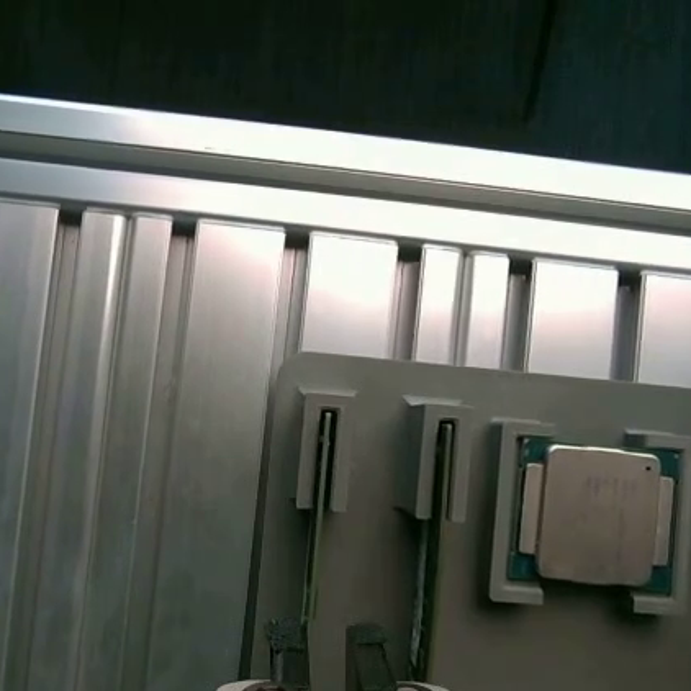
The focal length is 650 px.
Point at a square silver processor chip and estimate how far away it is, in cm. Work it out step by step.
Position in the image: (600, 500)
Edge pixels: (592, 584), (606, 449)
Size in the image = sqrt((606 - 592)**2 + (584 - 449)**2) = 136 px
Actual size ~ 4.3 cm
Distance = focal length * actual size / size in the image = 650 * 4.3 / 136 = 20.6 cm
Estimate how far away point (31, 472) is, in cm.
22.0
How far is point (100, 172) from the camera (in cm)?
22.4
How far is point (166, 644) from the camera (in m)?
0.218
